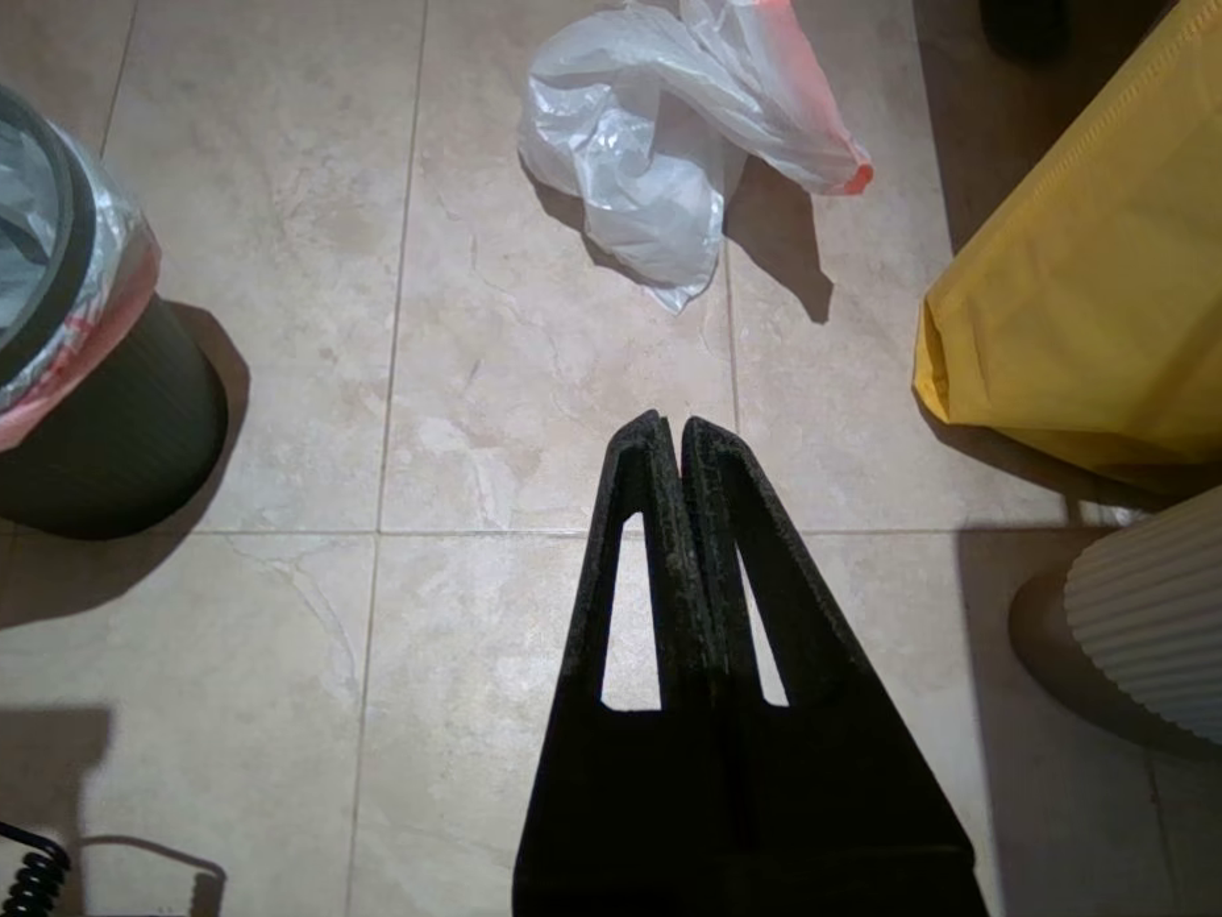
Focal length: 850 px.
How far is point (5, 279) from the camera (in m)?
0.630
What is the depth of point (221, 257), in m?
0.786
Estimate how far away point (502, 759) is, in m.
0.643
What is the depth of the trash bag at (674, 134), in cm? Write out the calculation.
Physical span ≈ 20.7 cm
Edge pixels: (580, 197), (809, 46)
Span in the image = sqrt((809 - 580)^2 + (197 - 46)^2) = 274 px
Depth = focal length * physical span / span in the image = 850 * 20.7 / 274 = 64.2 cm
